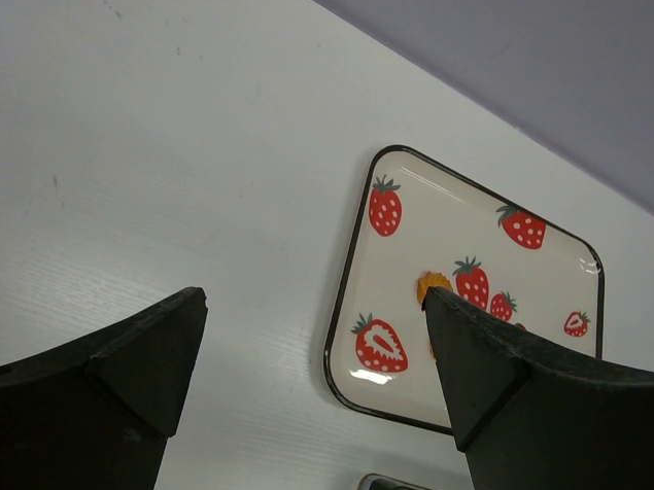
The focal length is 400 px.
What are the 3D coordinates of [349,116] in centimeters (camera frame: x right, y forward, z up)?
(2.3, 41.5, 13.2)

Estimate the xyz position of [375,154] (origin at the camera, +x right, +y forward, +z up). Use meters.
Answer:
(0.048, 0.399, 0.089)

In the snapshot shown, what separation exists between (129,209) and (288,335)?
16.3 cm

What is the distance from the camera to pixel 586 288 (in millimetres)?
502

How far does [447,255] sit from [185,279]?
10.34 inches

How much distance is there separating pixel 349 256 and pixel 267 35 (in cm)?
23.3

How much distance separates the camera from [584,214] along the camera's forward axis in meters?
0.538

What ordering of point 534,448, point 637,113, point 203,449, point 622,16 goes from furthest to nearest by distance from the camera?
point 637,113
point 622,16
point 203,449
point 534,448

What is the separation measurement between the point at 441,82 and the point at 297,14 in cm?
18.4

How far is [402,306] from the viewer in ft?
1.280

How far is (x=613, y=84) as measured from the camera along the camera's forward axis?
438 millimetres

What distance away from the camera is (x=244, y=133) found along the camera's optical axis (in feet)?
1.201

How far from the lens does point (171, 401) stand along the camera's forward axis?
4.58 inches

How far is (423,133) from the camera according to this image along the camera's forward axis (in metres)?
0.452

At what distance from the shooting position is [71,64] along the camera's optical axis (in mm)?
320

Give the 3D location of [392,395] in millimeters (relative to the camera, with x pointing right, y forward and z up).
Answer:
(61, 366, -139)

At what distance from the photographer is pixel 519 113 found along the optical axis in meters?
0.509

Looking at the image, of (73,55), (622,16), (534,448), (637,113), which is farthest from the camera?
(637,113)

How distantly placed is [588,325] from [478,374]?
1.618 ft

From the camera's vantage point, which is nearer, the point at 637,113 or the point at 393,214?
the point at 393,214

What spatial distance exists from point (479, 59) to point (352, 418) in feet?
1.327

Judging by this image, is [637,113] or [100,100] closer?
[100,100]

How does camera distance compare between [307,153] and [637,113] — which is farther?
[637,113]
